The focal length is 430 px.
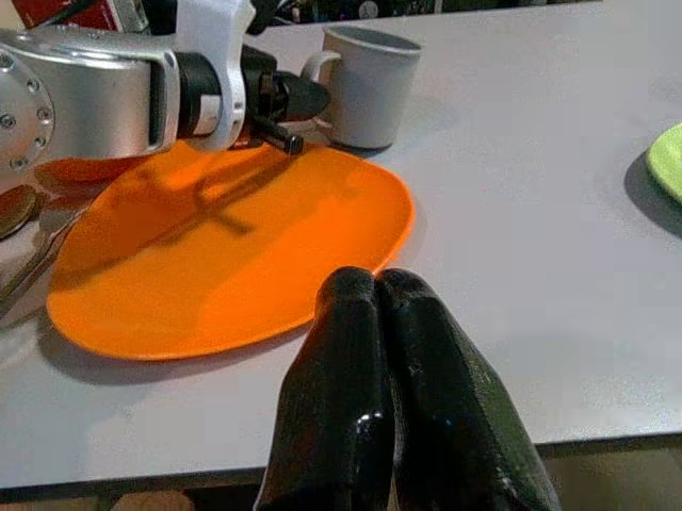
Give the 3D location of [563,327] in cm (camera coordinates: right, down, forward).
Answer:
(11.6, 3.9, 22.5)

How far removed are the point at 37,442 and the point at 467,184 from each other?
0.983 feet

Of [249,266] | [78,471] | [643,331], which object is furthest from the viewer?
[249,266]

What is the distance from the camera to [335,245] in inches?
10.84

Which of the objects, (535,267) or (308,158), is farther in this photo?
(308,158)

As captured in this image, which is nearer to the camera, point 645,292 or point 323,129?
point 645,292

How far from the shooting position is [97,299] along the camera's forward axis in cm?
24.3

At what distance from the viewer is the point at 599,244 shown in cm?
27.1

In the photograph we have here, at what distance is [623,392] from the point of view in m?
0.20

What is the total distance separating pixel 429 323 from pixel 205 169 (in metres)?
0.30

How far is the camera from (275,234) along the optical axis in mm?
289

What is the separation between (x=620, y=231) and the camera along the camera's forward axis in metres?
0.28

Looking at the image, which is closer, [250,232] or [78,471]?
[78,471]

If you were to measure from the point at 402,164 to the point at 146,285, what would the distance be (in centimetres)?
21.2

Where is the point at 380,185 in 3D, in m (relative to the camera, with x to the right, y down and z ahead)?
(0.029, -0.048, 0.313)

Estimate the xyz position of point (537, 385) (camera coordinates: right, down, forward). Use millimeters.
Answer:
(92, 62, 202)

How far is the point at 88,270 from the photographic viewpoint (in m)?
0.26

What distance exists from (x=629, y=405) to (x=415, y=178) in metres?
0.20

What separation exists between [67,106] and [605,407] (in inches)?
10.57

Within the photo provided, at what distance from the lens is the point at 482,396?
6.1cm

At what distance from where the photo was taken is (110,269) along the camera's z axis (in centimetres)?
26.2

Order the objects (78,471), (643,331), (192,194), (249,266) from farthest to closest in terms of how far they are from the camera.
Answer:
(192,194) → (249,266) → (643,331) → (78,471)

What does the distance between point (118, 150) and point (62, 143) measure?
2.2cm
